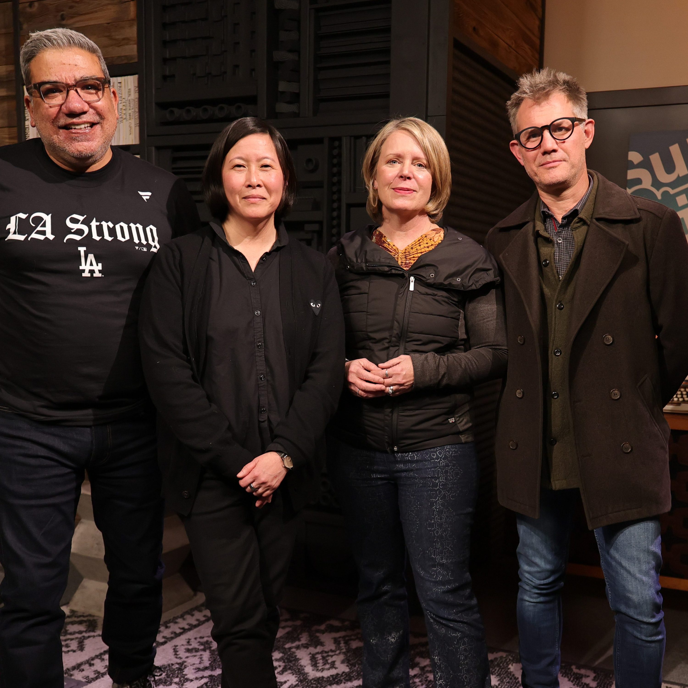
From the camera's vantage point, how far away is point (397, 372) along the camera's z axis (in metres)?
1.97

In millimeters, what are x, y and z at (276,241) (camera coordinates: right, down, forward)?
(-184, -280, 2037)

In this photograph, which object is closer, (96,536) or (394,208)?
(394,208)

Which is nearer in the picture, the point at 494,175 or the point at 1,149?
the point at 1,149

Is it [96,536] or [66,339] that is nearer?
[66,339]

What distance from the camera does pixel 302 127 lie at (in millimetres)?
3135

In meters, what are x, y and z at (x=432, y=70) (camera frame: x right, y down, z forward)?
(0.34, -1.06, 2.89)

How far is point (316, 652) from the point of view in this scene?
2.79m

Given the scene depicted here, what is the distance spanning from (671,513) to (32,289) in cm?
277

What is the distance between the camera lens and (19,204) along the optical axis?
200 cm

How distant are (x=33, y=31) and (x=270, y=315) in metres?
2.66

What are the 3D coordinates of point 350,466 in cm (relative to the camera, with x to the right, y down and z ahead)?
(2, 35, 212)

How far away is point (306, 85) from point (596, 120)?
1.58 meters

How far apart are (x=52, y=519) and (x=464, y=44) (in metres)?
2.33

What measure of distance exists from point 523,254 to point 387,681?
1.30 meters

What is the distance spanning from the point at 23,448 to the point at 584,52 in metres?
3.25

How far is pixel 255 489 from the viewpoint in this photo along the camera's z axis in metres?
1.88

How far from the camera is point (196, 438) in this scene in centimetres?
185

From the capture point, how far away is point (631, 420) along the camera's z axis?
1917 millimetres

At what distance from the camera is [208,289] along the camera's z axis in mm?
1908

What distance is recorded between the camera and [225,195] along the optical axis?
201cm
